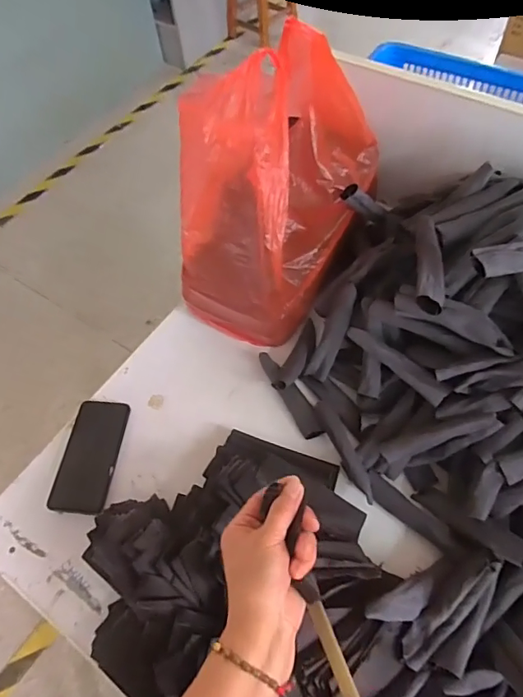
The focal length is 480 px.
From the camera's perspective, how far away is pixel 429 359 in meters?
0.67

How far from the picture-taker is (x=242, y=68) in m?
0.57

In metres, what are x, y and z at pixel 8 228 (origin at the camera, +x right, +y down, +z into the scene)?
(-1.194, -0.565, 2.265)

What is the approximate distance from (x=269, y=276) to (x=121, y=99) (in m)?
2.26

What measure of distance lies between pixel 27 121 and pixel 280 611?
2.45 meters

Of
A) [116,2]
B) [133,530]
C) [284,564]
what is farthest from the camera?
[116,2]

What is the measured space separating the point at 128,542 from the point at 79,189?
224.6cm

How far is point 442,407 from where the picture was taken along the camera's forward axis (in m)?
0.61

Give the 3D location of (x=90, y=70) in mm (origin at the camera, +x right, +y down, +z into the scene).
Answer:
(-805, -1313, 2263)

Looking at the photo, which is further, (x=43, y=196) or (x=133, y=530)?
(x=43, y=196)

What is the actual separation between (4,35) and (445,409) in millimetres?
2311

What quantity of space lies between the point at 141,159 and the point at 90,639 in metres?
2.35

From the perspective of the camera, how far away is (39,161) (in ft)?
7.47

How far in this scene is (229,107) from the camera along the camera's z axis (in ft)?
1.95

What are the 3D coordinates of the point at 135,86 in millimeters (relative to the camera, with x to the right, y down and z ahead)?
(-658, -1366, 2502)

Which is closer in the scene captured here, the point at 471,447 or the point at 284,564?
the point at 284,564

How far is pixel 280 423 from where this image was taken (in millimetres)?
710

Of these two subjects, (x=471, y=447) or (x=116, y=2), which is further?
(x=116, y=2)

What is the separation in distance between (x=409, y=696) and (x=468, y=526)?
0.638 ft

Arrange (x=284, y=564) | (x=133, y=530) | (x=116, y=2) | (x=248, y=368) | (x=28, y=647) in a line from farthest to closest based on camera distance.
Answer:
(x=116, y=2) → (x=28, y=647) → (x=248, y=368) → (x=133, y=530) → (x=284, y=564)

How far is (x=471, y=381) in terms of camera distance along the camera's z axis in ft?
1.92

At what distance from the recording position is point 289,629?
1.247 feet

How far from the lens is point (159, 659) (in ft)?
1.72
